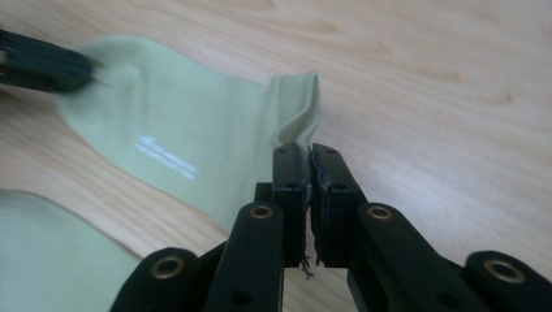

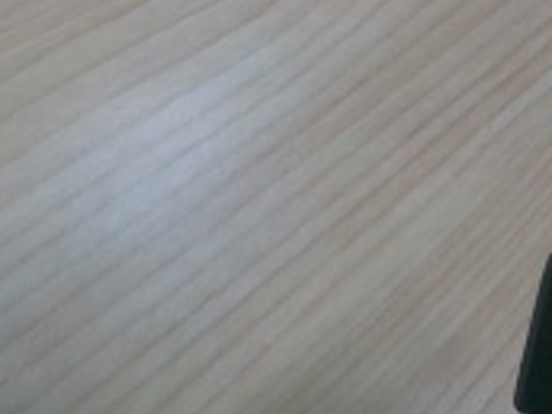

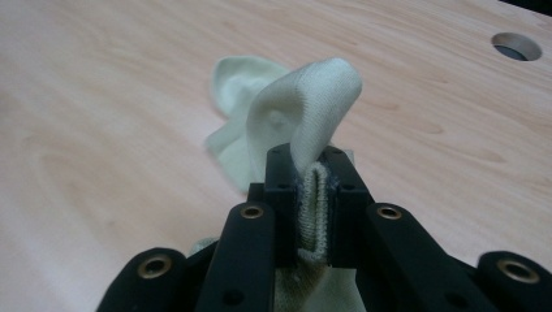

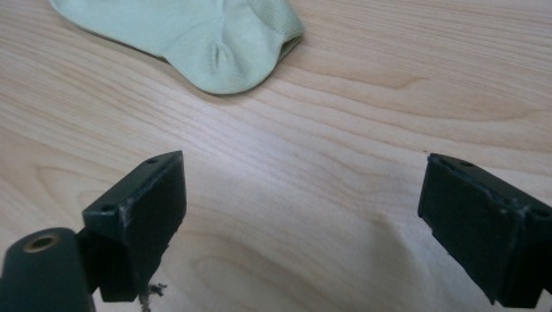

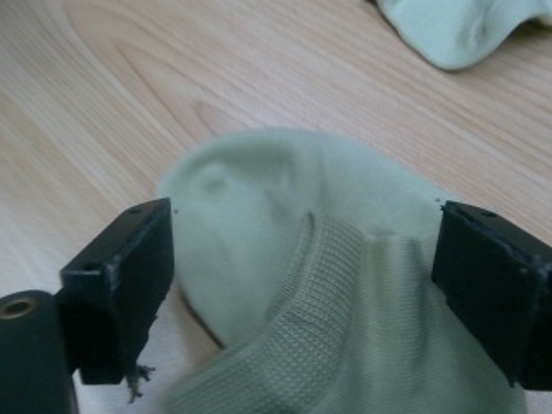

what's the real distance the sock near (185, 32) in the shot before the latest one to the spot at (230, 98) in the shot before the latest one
55 mm
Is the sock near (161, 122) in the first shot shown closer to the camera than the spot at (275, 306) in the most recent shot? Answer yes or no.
no
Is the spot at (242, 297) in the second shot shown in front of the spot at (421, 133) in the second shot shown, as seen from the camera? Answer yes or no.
yes
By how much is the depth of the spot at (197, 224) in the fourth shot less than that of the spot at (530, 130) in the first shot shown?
49 mm
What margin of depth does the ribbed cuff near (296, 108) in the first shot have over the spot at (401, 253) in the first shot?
84 mm
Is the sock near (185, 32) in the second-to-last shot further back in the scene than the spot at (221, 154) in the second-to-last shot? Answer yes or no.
yes
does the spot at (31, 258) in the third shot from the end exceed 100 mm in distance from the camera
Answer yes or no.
yes
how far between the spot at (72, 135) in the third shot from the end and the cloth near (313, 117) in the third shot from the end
233 mm
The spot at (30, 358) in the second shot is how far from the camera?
114 mm
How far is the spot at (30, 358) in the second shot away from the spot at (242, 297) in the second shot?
41 mm
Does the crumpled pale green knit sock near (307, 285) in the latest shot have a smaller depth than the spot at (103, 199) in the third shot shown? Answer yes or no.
yes
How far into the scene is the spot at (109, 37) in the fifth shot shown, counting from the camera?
156 mm
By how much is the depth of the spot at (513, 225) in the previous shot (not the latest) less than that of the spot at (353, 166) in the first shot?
101 mm
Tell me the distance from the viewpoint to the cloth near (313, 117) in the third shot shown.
95 mm
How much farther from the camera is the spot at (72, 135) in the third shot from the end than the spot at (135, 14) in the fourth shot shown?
48 mm
